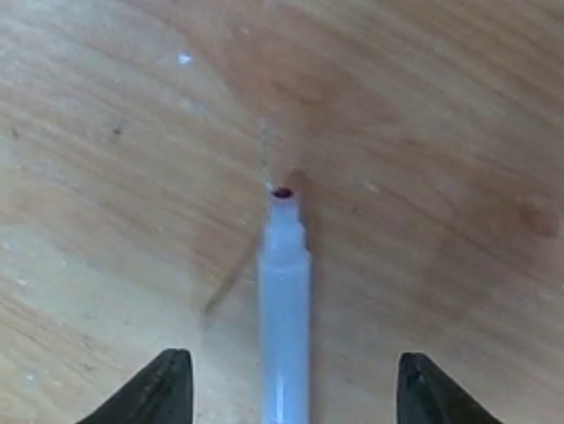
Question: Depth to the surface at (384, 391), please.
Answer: about 6.3in

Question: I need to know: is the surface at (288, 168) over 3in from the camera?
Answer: yep

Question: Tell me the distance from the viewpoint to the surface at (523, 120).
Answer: about 5.0in

